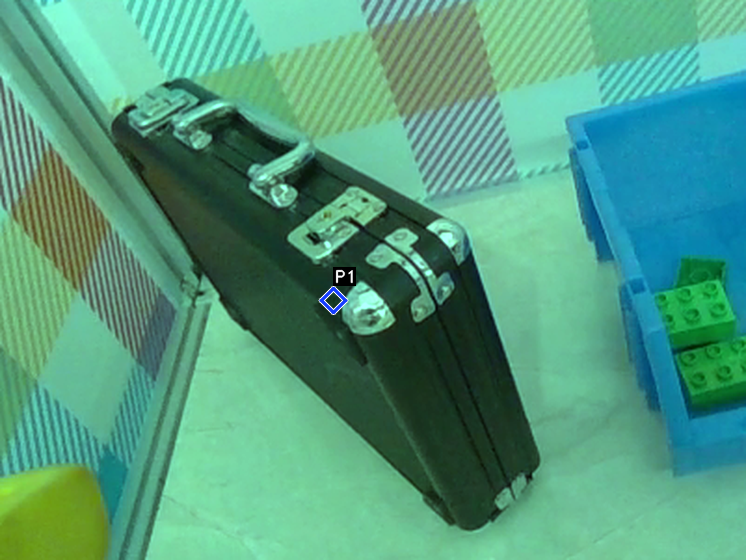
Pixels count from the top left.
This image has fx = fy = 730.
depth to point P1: 30.1 cm.
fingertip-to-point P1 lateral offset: Left 5.3 cm.
